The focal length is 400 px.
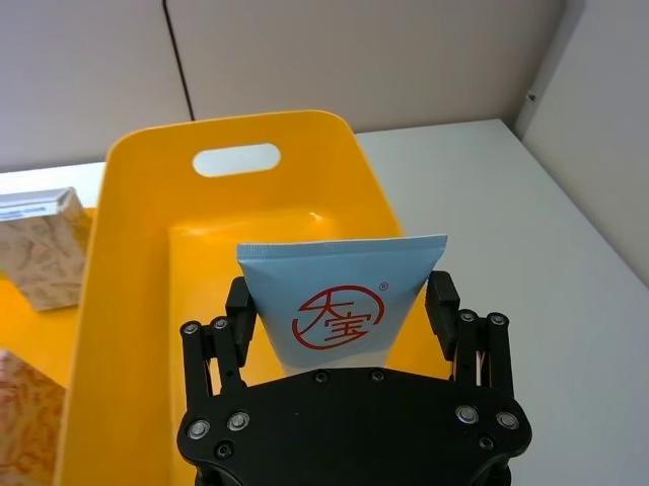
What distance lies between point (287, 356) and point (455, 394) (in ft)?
0.296

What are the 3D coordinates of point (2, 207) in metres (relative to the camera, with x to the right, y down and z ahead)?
(-0.223, -0.024, 0.272)

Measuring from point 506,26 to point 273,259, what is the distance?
0.479m

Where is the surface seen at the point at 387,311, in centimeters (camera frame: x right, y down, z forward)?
(2.7, 3.1, 17.3)

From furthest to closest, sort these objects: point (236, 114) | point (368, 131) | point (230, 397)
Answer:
point (368, 131) → point (236, 114) → point (230, 397)

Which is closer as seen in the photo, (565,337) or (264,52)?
(565,337)

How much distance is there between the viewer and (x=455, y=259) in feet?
1.340

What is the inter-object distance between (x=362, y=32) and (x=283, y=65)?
0.312ft

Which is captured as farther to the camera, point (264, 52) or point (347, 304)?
point (264, 52)

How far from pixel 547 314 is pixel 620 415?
9.4 centimetres

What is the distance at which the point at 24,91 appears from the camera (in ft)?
1.316

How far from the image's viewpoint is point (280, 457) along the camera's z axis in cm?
9.7

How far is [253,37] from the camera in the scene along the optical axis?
0.417m

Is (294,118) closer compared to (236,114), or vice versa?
(294,118)

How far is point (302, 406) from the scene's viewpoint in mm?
111

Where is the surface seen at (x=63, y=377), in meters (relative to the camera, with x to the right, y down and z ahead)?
(-0.203, 0.105, 0.305)

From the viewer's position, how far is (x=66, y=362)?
31.3 centimetres

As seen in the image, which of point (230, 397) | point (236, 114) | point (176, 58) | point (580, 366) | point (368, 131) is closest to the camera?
point (230, 397)

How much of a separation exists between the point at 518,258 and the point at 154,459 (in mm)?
370

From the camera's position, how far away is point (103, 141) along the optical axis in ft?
1.522

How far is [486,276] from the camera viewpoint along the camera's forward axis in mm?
394

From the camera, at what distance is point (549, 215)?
458mm

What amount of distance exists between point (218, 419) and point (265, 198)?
1.069 feet
